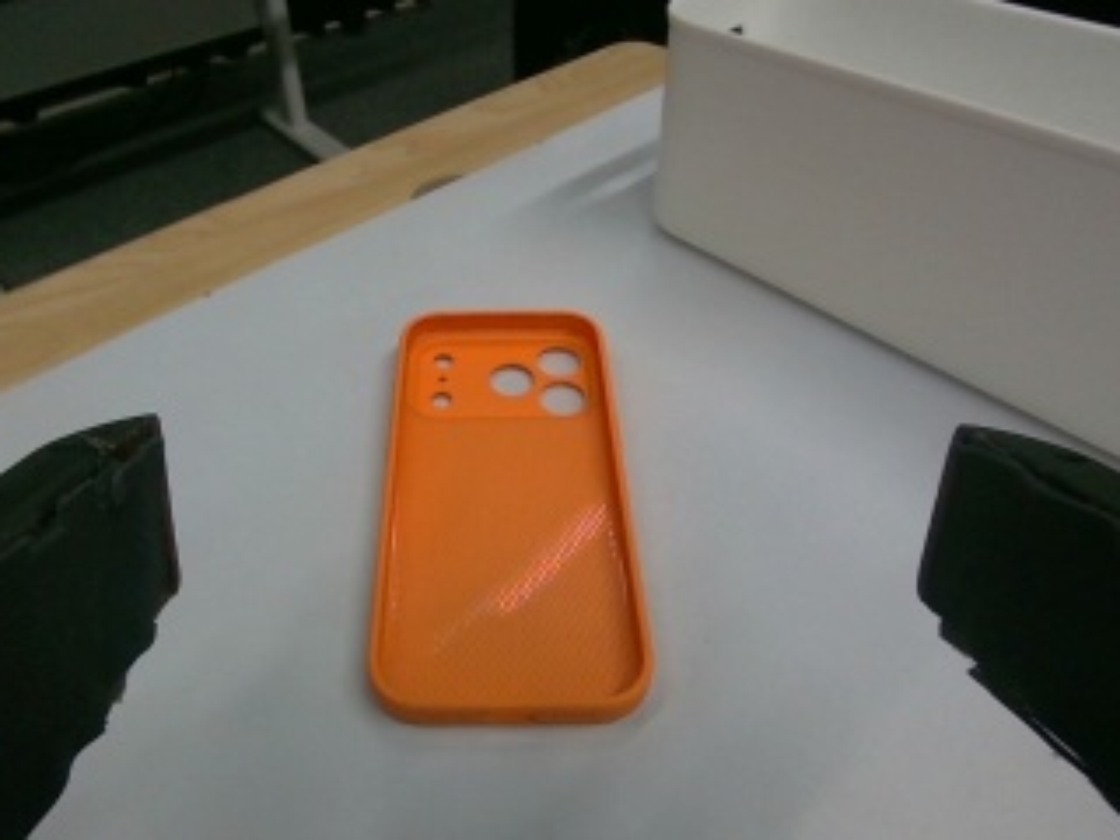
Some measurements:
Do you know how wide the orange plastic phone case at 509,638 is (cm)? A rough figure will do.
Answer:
8
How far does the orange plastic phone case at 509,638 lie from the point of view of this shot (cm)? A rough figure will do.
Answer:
21
